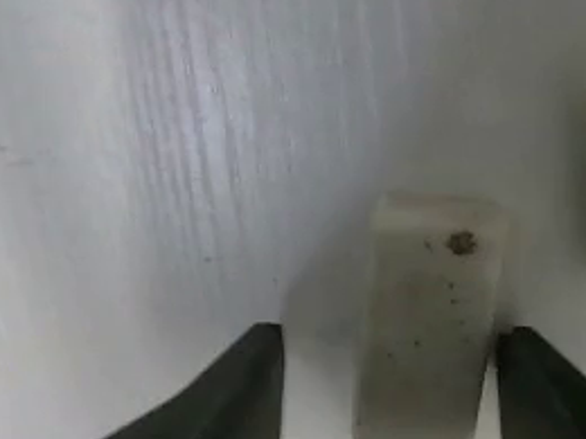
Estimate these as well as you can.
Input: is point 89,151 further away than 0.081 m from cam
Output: yes
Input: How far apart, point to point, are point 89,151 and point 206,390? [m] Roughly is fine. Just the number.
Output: 0.05
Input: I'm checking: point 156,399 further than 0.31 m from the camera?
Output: no
